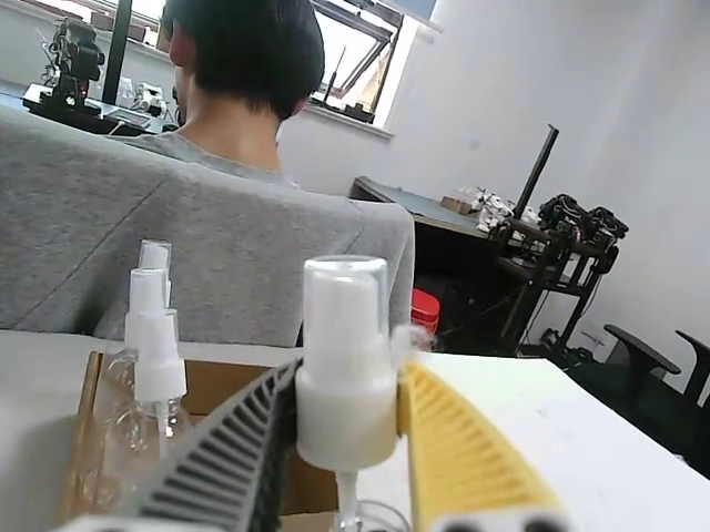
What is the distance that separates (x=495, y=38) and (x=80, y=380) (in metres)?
2.992

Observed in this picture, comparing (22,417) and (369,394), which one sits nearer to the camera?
(369,394)

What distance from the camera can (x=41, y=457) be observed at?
36.4 centimetres

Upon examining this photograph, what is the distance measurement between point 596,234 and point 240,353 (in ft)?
6.379

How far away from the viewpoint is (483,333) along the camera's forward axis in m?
2.284

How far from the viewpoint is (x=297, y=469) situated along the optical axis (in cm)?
40.0

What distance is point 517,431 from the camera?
0.622 meters

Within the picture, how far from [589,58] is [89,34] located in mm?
2860

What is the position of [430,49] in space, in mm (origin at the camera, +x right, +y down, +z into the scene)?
(407, -1201, 2761)

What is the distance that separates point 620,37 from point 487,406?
3157 mm

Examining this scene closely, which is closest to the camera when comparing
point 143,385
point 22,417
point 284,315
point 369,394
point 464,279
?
point 369,394

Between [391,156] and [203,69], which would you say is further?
[391,156]

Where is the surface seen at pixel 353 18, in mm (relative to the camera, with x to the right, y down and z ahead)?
(-19, -1273, 2563)

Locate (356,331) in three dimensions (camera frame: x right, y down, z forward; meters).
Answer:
(0.000, 0.013, 0.101)

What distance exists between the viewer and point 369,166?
9.542 feet

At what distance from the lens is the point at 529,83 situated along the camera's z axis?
3.042 m

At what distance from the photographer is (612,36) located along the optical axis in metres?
3.038

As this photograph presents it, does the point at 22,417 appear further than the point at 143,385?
Yes

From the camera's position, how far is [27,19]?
6.910ft

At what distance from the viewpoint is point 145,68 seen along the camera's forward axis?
2339 mm

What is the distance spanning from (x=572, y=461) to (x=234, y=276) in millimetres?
452

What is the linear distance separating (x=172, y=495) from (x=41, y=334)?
51.9cm

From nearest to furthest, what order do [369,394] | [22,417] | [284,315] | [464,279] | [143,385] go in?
[369,394], [143,385], [22,417], [284,315], [464,279]
